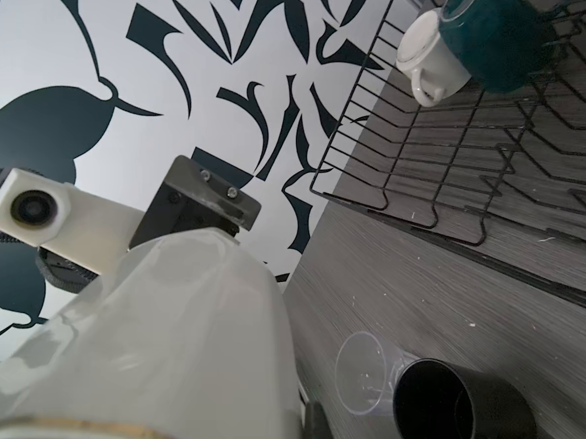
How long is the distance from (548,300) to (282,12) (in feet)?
1.974

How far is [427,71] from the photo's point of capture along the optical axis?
44.4 centimetres

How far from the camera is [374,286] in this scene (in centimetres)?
52.3

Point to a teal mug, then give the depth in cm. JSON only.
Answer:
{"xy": [495, 32], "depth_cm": 34.4}

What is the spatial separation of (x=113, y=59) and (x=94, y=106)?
0.080m

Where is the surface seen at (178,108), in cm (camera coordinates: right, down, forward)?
(-21.2, -19.1, 62.4)

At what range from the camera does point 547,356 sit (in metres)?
0.303

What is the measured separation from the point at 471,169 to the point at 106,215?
423 millimetres

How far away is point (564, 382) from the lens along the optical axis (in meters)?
0.286

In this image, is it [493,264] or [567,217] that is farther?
[493,264]

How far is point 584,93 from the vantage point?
1.155 feet

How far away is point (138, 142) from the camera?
618 mm

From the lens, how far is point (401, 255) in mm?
499

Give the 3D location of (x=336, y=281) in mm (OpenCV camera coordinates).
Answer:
(80, 108, 609)

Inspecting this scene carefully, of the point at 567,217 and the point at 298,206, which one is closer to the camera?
the point at 567,217

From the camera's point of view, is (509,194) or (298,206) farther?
(298,206)

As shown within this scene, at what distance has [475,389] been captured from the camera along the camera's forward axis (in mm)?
268

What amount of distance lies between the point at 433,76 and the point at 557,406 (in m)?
0.370
